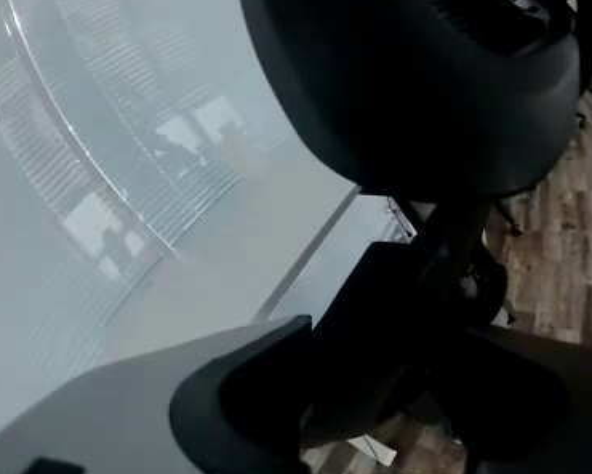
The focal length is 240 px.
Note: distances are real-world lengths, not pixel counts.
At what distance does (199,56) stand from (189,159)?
1.267 ft

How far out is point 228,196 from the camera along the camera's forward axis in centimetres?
91.5

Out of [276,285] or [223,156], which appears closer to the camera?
[276,285]

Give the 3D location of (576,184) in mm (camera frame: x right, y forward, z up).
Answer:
(1639, 784, 272)

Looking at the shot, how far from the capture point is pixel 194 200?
87.8 centimetres

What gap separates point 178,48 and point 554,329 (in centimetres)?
183.4

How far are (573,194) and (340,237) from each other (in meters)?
1.450

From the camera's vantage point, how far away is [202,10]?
728mm

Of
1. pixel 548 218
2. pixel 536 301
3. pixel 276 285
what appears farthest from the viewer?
pixel 548 218

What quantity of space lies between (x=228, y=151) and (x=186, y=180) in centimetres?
17.9

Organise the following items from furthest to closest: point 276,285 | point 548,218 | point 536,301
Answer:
1. point 548,218
2. point 536,301
3. point 276,285

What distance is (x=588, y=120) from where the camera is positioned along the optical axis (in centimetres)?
86.8

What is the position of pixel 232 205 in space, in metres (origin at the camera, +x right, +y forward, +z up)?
(-0.205, 0.801, 0.097)

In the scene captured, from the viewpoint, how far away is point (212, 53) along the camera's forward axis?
2.620 feet

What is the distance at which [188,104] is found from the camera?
2.628 feet

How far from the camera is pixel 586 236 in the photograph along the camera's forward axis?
2.106 ft

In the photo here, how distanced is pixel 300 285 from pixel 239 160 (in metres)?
0.647

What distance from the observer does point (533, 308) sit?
70.9 centimetres

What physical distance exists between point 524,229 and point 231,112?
1552 millimetres

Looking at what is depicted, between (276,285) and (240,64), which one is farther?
(240,64)

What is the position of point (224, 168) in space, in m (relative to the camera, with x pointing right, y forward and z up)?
(-0.274, 0.914, 0.248)

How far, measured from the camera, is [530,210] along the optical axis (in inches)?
37.45
